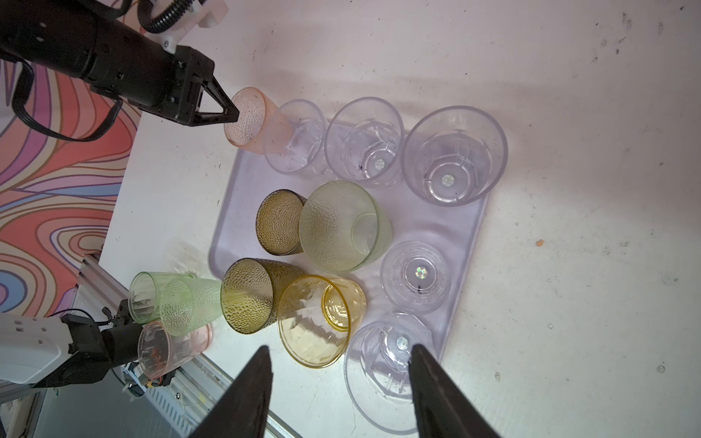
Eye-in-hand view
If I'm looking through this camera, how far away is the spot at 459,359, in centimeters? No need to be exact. It's roughly 28 centimeters from the lens.
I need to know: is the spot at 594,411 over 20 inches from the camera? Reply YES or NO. NO.
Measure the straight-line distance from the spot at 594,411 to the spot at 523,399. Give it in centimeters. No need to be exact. Around 5 centimeters, point to point.
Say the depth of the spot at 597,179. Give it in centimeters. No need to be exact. It's 26 centimeters away.
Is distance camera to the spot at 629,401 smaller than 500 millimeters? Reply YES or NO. YES.
